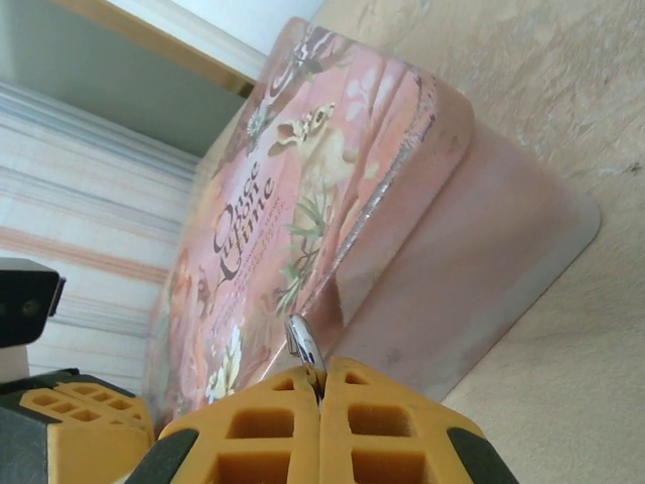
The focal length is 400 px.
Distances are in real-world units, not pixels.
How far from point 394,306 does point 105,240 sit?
76.9cm

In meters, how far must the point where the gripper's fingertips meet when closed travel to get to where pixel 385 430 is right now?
0.022

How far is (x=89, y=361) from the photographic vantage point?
0.683m

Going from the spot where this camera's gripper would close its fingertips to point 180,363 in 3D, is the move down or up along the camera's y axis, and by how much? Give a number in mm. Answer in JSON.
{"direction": "down", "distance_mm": 27}

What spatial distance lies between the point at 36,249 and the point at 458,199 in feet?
2.614

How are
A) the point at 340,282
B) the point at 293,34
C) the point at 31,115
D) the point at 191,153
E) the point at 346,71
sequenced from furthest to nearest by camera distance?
the point at 191,153
the point at 31,115
the point at 293,34
the point at 346,71
the point at 340,282

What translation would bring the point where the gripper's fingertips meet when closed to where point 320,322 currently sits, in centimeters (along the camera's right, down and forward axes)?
(-0.2, -1.3, 1.8)

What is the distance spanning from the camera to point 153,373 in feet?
0.778

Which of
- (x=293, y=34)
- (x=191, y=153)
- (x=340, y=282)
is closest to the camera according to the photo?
(x=340, y=282)

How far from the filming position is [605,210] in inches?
5.32

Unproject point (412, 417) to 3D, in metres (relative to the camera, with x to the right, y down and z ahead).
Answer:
(0.015, 0.031, 0.068)

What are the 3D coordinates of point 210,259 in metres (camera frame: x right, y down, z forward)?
(-0.060, 0.010, 0.206)

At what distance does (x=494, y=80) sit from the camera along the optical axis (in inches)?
7.71

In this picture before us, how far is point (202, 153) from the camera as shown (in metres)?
0.881

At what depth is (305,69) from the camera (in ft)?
0.526

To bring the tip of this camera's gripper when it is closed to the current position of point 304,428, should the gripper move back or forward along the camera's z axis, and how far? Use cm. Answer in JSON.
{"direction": "back", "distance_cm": 2.9}

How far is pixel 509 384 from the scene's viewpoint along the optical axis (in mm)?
144

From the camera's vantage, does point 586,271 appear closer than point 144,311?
Yes

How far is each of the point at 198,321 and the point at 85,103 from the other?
0.822 metres

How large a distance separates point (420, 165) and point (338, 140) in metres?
0.036

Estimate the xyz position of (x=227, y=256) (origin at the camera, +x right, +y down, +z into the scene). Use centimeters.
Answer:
(-4.5, 0.7, 18.3)

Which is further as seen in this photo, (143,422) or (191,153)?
(191,153)

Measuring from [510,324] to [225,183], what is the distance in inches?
6.46

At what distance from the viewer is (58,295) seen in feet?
0.736

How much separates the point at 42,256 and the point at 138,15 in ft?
1.441

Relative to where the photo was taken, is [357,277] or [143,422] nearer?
[357,277]

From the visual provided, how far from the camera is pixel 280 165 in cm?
15.6
